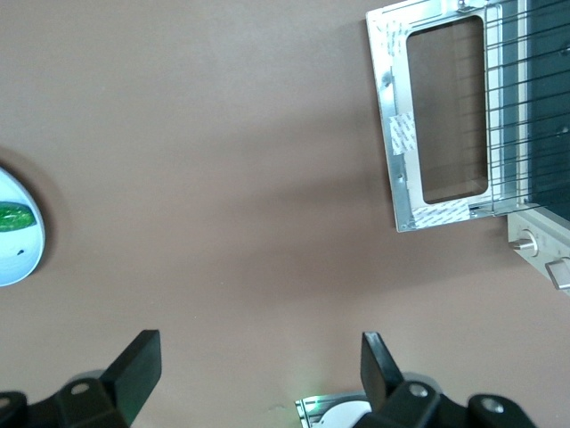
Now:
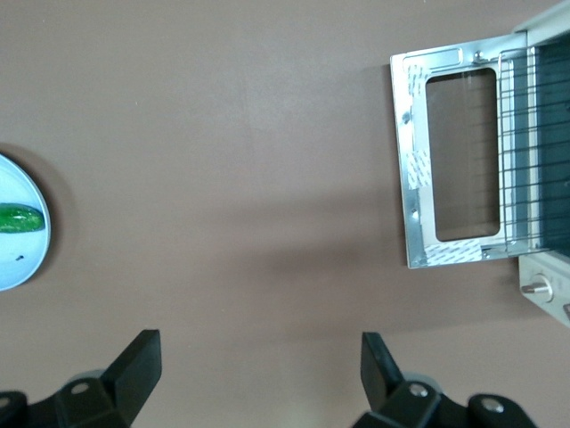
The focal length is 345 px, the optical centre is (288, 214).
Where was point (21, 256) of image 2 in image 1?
[22, 250]
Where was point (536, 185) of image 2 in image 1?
[525, 140]
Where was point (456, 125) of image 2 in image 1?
[442, 80]
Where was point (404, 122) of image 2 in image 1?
[385, 85]
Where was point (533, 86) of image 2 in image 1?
[524, 33]
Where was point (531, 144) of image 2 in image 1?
[520, 99]
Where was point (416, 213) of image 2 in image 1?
[402, 178]
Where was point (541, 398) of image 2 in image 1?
[528, 335]
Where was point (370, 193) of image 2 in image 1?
[355, 159]
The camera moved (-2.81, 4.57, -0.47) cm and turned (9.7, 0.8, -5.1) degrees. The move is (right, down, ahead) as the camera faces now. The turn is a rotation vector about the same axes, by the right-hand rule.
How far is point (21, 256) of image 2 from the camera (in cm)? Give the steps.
In image 1: (22, 250)
Lens distortion: small
Corrected for the turn = (22, 250) rotated by (-9.7, -0.8, 5.1) degrees = (2, 286)
Disparity in y = 286 - 256 = 30 px
Pixels from centre = 286 - 214 = 72 px
Depth = (focal length * move down - pixels from centre * move ahead) / disparity = (345 * 4.57 - 72 * (-0.47)) / 30 = (1576.65 - (-33.84)) / 30 = 1610.49 / 30 = 53.7 cm
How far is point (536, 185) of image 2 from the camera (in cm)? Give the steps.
In image 1: (525, 140)
Lens distortion: small
Corrected for the turn = (525, 140) rotated by (-9.7, -0.8, 5.1) degrees = (517, 220)
Disparity in y = 220 - 185 = 35 px
Pixels from centre = 220 - 214 = 6 px
Depth = (focal length * move down - pixels from centre * move ahead) / disparity = (345 * 4.57 - 6 * (-0.47)) / 35 = (1576.65 - (-2.82)) / 35 = 1579.47 / 35 = 45.1 cm
